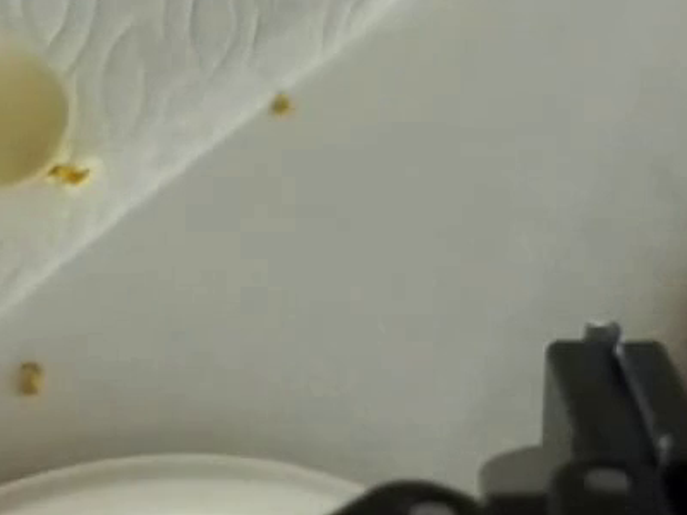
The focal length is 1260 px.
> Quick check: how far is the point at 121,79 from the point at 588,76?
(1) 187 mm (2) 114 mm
2
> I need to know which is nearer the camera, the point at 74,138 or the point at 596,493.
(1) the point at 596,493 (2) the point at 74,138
1
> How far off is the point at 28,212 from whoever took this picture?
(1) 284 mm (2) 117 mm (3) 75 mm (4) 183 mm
1
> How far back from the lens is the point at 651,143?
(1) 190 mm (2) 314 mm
2
